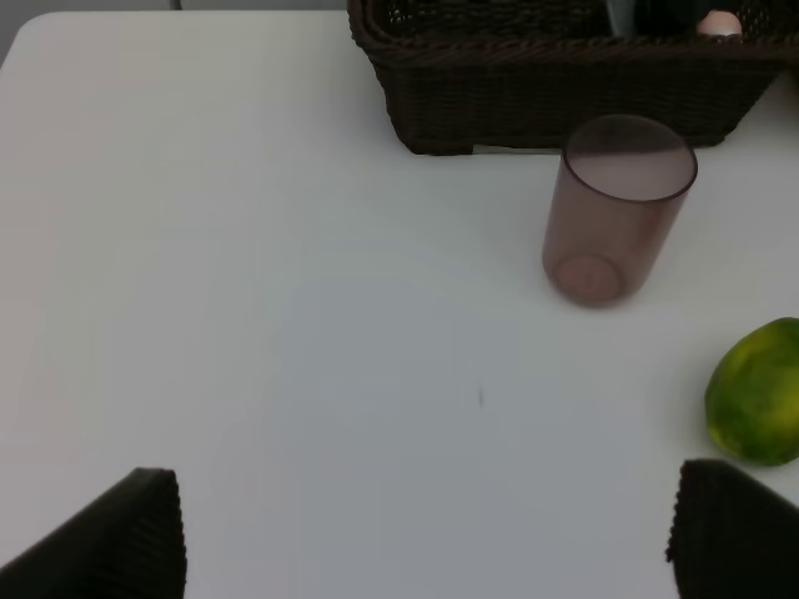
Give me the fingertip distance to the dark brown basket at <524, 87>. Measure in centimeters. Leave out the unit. 38.4
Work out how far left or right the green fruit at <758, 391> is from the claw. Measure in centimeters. right 15.7
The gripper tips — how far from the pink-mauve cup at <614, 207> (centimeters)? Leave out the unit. 27.7
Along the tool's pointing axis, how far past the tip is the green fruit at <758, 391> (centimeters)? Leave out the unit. 19.9
